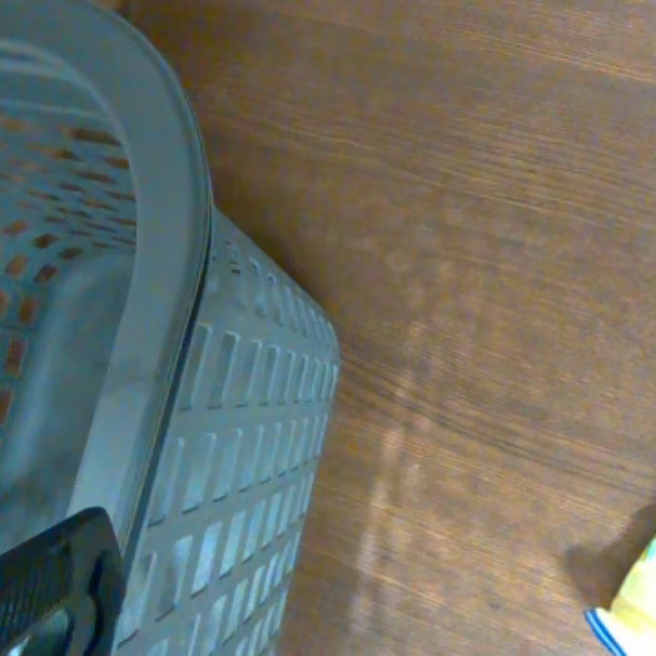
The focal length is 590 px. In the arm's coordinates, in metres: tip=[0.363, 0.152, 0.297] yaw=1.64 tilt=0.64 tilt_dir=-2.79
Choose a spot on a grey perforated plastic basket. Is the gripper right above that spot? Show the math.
Grey perforated plastic basket: at (41, 257)
Going straight down, the gripper lands at: (508, 452)
Offset right in the picture ~ -0.322 m
Offset up in the picture ~ 0.133 m
Picture right, in the arm's axes = (cos(yaw), sin(yaw)) = (cos(1.64), sin(1.64)) = (-0.069, 0.998)
Picture up, in the arm's axes = (-sin(yaw), cos(yaw)) = (-0.998, -0.069)
Move = offset right * picture right + offset up * picture up = -0.322 * (-0.069, 0.998) + 0.133 * (-0.998, -0.069) = (-0.111, -0.331) m
Goal = tip + move = (0.363, 0.152) + (-0.111, -0.331) = (0.252, -0.179) m
Distance to move = sqrt((-0.111)**2 + (-0.331)**2) = 0.349 m
Lined up (within 0.02 m)? 0.349 >= 0.02, so no
